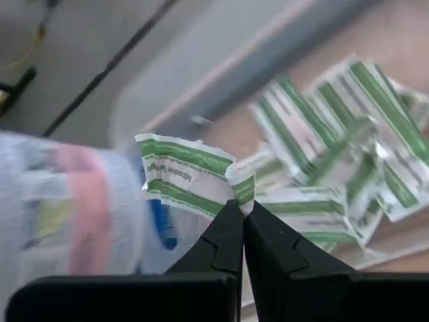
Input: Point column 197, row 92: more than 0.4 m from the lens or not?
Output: No.
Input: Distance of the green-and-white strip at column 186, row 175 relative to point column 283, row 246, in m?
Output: About 0.058 m apart.
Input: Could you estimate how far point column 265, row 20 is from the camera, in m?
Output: Maybe 0.189 m.
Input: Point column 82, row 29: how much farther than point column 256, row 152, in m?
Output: Estimated 1.907 m.
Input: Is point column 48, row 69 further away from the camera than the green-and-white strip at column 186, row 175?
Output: Yes.
